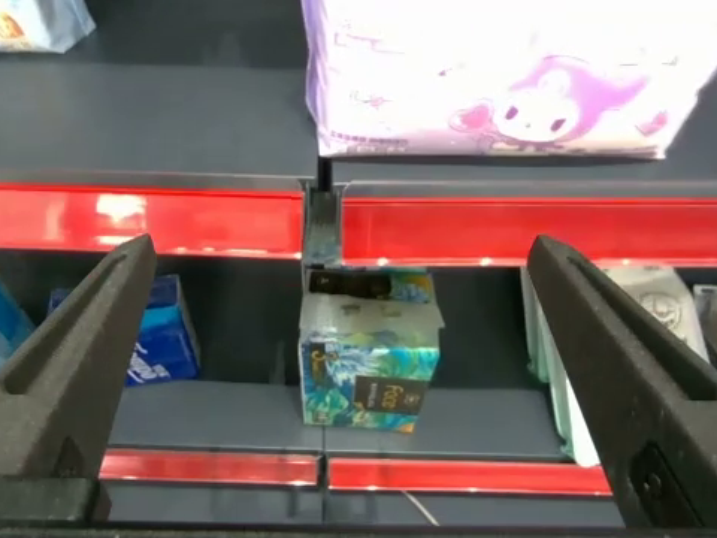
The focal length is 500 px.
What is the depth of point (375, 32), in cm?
23.2
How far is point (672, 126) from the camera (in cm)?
26.5
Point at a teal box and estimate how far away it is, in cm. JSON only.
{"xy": [372, 366], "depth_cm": 48.6}
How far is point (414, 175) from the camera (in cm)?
28.2
